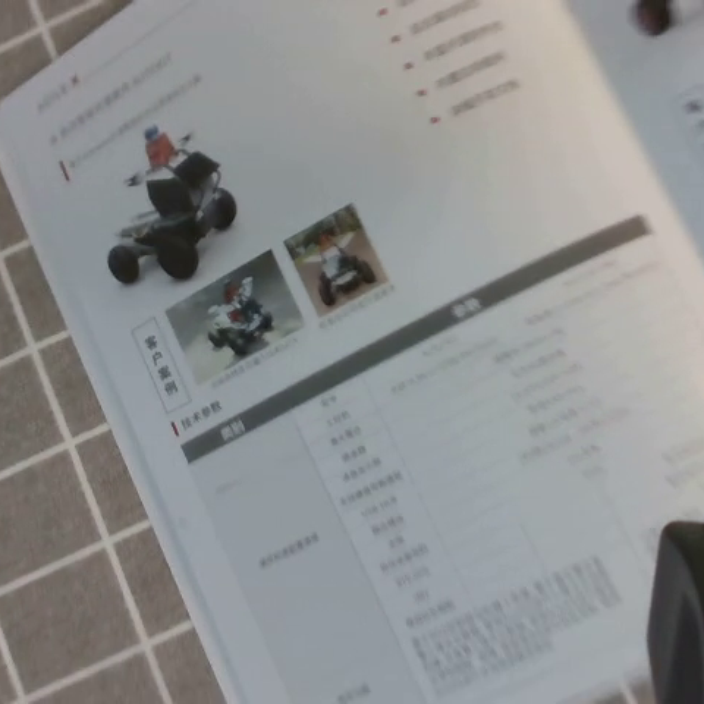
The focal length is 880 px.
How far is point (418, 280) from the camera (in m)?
0.316
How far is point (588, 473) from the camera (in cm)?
31.4
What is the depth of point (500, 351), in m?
0.311
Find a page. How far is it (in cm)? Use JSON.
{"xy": [440, 377], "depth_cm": 31.2}
